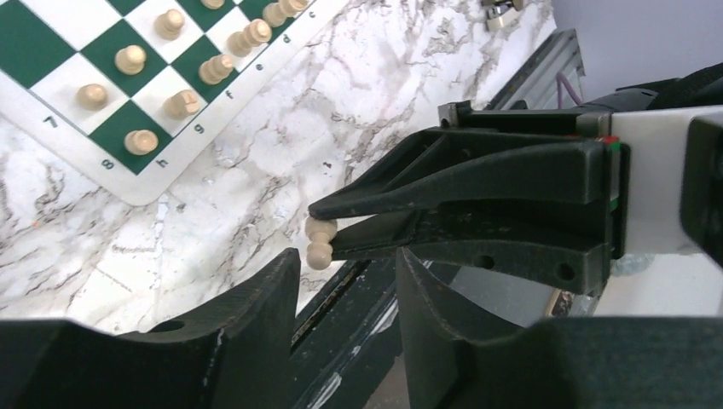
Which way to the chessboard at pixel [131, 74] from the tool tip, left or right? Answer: left
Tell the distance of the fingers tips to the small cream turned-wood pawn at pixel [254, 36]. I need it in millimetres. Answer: 191 millimetres
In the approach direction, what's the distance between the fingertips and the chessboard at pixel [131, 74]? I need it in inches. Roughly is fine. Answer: 6 inches
